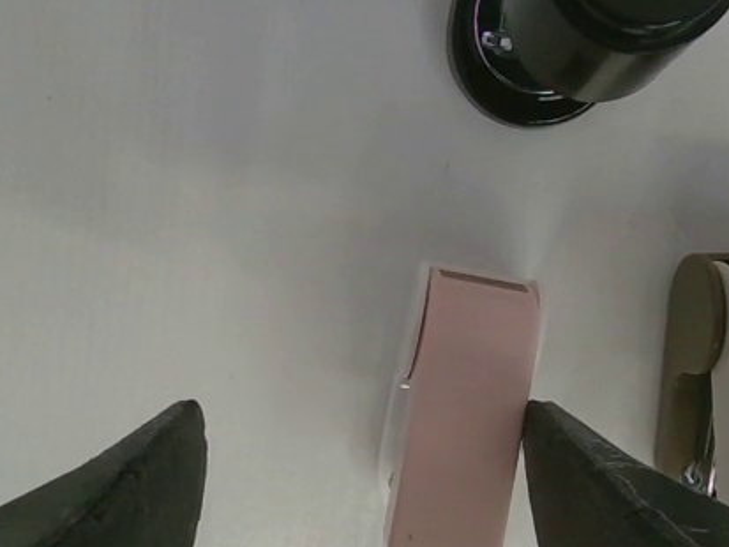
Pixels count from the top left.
the spot at pixel (408, 461) depth: 14.5 centimeters.
distance from camera to the spot at pixel (177, 117): 17.1 centimeters.
the spot at pixel (588, 226) observed depth: 17.2 centimeters.
farther one between the spot at pixel (52, 436) and the spot at pixel (424, 0): The spot at pixel (52, 436).
the spot at pixel (555, 97) depth: 15.9 centimeters.
